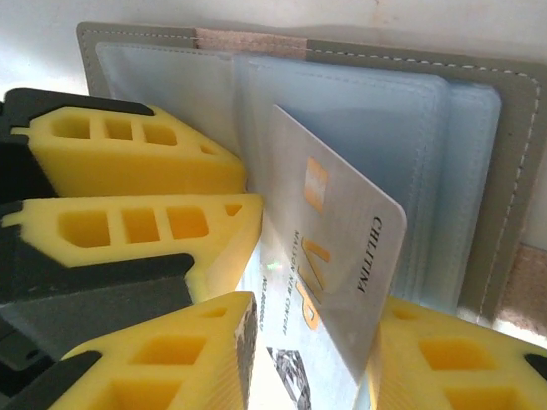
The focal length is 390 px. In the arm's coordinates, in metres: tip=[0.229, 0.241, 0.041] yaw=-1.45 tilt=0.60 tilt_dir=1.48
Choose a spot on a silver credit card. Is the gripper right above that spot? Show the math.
Silver credit card: pixel (336, 221)
Going straight down, the gripper lands at: (315, 305)
Gap right in the picture ≈ 0.005 m
Gap up in the picture ≈ 0.025 m
Picture right, in the arm's axes = (cos(yaw), sin(yaw)) = (cos(-1.45), sin(-1.45)) = (0.121, -0.993)
Picture up, in the arm's axes = (-sin(yaw), cos(yaw)) = (0.993, 0.121)
Move = gap right * picture right + gap up * picture up = 0.005 * (0.121, -0.993) + 0.025 * (0.993, 0.121) = (0.025, -0.002) m
Goal = tip + move = (0.229, 0.241) + (0.025, -0.002) = (0.254, 0.239) m
Distance to move = sqrt(0.025^2 + (-0.002)^2) = 0.025 m
Lined up (within 0.02 m)? 0.025 >= 0.02, so no
